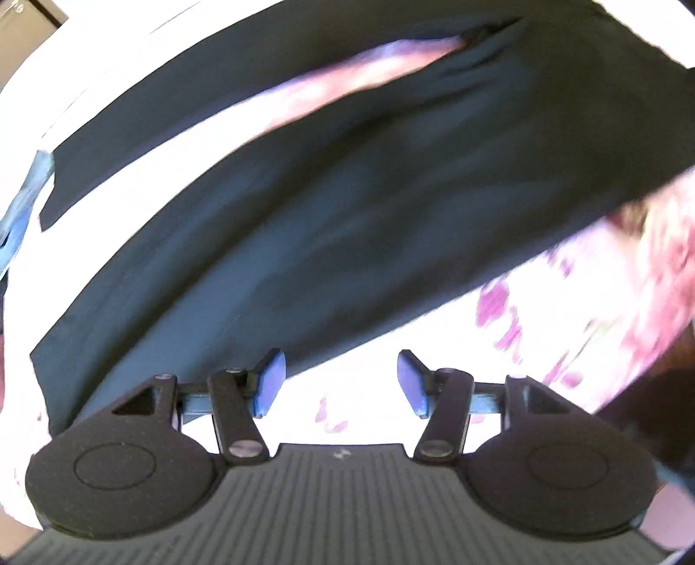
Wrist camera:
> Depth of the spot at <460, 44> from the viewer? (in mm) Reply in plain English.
The image puts the spot at <460, 44> at a depth of 246 millimeters.
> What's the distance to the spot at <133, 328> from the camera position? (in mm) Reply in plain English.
From the lens, the spot at <133, 328> is about 251 millimeters away.
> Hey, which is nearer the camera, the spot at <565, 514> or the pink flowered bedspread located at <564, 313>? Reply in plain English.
Between the spot at <565, 514> and the pink flowered bedspread located at <564, 313>, the lens is nearest to the spot at <565, 514>.
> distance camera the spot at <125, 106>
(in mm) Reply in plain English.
The z-distance from the camera to the spot at <125, 106> is 362 millimeters.
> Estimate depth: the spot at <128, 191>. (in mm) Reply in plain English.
The spot at <128, 191> appears at a camera distance of 313 millimeters.
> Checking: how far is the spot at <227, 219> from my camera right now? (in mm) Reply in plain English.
Measured from the camera, the spot at <227, 219> is 247 millimeters away.
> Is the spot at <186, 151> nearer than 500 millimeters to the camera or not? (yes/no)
yes
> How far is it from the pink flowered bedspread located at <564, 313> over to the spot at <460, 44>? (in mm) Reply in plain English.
The spot at <460, 44> lies at a distance from the pink flowered bedspread located at <564, 313> of about 276 millimeters.
